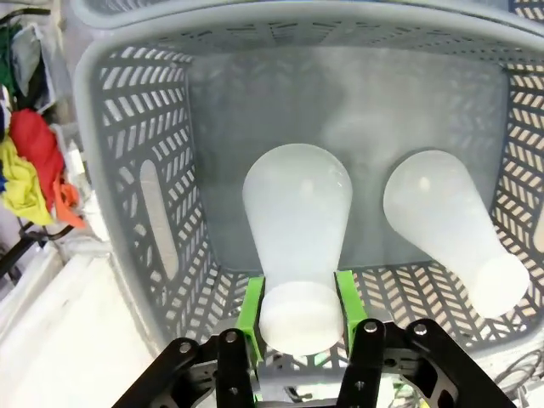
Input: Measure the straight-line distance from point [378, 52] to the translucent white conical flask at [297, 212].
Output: Around 5.6 in.
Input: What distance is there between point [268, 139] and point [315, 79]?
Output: approx 2.4 in
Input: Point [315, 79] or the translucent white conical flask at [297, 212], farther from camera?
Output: point [315, 79]
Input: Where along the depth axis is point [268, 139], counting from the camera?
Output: 9.5 in from the camera.
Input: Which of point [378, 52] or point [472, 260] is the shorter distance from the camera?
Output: Point [472, 260] is nearer.
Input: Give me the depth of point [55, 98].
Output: I'd say 38.3 in.
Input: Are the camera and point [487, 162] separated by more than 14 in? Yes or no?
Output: no
